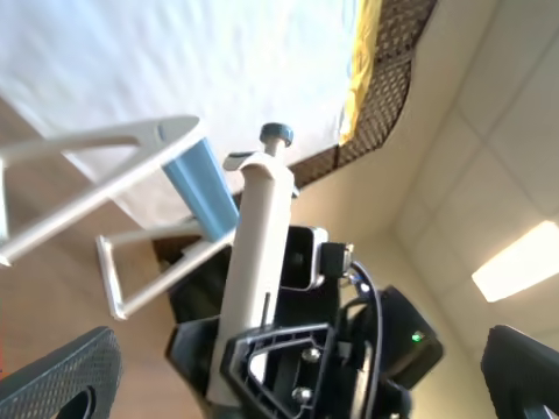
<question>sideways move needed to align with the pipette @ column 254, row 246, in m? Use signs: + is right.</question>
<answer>-0.025</answer>
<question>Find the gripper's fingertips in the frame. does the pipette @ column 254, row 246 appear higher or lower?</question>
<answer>higher</answer>
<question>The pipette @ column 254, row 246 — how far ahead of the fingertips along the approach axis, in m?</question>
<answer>0.089</answer>
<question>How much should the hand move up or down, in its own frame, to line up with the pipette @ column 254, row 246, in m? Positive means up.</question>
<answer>-0.025</answer>
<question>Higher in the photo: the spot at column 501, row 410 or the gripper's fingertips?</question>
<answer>the gripper's fingertips</answer>
